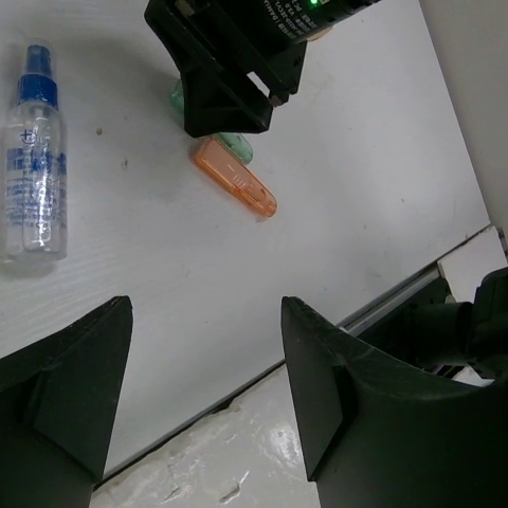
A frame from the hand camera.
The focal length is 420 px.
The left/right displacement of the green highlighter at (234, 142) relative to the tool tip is 2 centimeters to the right.
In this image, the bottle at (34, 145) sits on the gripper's left.
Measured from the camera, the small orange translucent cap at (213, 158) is 32 centimeters away.
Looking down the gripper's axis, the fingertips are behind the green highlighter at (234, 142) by 20 centimeters.
